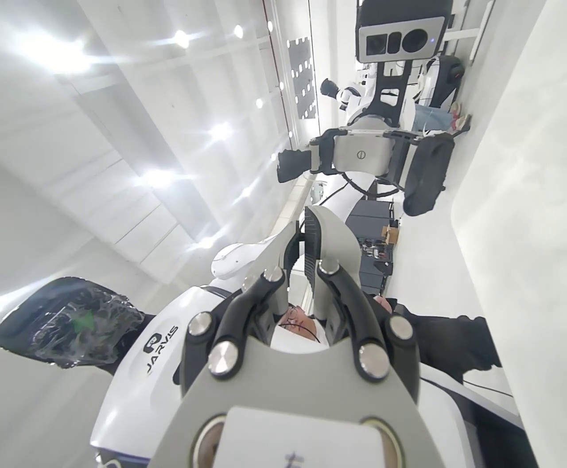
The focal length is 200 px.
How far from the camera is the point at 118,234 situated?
307.2cm

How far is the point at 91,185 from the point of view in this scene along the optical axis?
9.052 ft

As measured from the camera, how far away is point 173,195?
11.928 ft

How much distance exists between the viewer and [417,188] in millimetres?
152

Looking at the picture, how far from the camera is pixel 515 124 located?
29.5 centimetres

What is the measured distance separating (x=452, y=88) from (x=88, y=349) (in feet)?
10.09

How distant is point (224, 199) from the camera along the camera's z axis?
4532 millimetres

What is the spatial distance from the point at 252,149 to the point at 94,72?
2835 millimetres

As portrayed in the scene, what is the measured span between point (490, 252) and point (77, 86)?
425.9 cm

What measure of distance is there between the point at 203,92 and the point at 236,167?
153.1 centimetres

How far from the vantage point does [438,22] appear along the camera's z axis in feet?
0.47

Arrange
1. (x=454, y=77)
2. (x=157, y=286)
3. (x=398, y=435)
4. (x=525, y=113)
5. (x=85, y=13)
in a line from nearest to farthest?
(x=398, y=435) < (x=525, y=113) < (x=454, y=77) < (x=85, y=13) < (x=157, y=286)

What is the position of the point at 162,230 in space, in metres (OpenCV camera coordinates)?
(-2.503, 0.209, 3.568)

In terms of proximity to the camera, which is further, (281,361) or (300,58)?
(300,58)

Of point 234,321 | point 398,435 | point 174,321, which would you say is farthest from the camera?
point 174,321

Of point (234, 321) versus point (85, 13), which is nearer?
point (234, 321)

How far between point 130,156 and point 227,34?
3.21m

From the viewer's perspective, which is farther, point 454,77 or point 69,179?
point 69,179

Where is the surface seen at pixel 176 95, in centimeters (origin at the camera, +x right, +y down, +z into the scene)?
(-215.6, -214.6, 343.4)

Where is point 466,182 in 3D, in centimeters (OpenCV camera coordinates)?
(35.1, -7.6, 41.8)

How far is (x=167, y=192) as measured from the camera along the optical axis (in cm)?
353.7

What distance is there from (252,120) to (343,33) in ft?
9.50

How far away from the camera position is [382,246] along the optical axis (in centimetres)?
485.6
